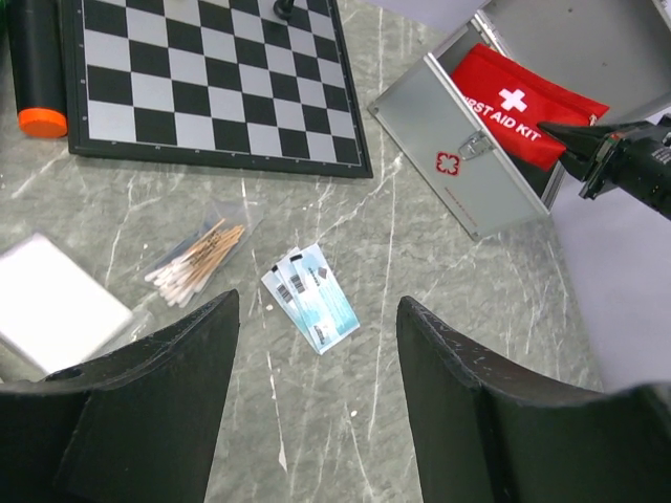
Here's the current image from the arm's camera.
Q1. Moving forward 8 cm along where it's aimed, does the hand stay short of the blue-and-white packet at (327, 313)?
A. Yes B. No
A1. A.

